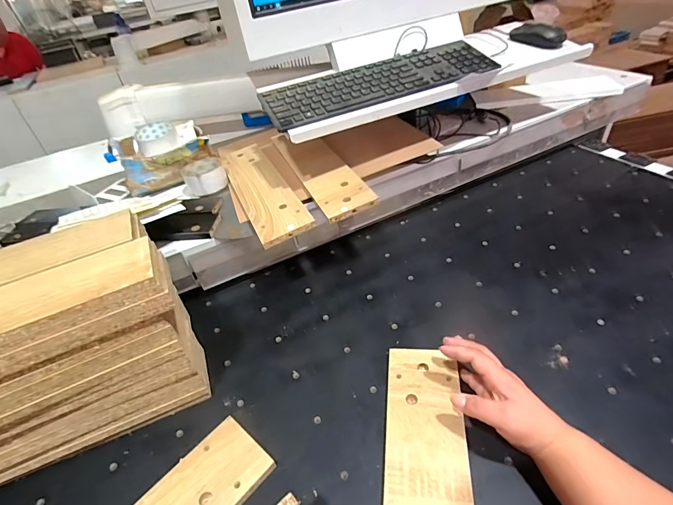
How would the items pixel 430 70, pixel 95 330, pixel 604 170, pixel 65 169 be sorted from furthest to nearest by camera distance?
1. pixel 65 169
2. pixel 604 170
3. pixel 430 70
4. pixel 95 330

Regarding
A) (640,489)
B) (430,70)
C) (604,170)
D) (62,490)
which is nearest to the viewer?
(640,489)

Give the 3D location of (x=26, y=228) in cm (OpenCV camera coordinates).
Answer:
(-57.2, -4.4, 70.8)

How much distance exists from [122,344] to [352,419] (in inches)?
11.26

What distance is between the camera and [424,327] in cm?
58.0

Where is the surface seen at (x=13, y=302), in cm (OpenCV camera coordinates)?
(-33.6, 5.2, 39.8)

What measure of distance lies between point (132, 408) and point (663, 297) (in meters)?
0.746

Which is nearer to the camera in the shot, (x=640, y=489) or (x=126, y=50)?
(x=640, y=489)

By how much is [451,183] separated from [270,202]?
0.392 meters

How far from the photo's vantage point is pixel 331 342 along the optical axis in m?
0.579

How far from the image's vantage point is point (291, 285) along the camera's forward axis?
68.9cm

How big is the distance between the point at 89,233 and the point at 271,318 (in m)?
0.287

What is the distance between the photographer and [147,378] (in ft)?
1.542

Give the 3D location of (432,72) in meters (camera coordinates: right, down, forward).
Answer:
(0.173, -0.326, 0.694)

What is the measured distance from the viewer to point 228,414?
19.80 inches

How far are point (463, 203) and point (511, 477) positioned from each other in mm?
542

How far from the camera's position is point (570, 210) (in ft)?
2.443

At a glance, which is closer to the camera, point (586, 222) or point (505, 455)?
point (505, 455)

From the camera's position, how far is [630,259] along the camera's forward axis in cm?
62.9

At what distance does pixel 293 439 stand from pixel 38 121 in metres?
2.074

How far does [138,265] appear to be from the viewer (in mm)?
423

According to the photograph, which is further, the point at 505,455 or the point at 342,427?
the point at 342,427

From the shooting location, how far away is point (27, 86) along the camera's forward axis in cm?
174.2
